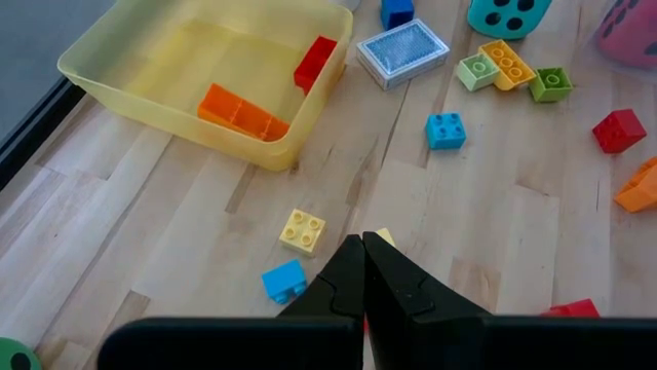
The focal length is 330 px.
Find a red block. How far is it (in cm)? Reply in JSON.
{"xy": [619, 132], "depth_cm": 32.3}
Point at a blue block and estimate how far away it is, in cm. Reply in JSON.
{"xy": [283, 281], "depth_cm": 26.4}
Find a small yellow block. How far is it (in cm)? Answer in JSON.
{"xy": [304, 227], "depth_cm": 29.7}
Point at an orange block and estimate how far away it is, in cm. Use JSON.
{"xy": [638, 195], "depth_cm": 30.3}
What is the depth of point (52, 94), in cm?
37.3
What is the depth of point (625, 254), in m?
0.300
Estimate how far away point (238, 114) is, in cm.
31.7
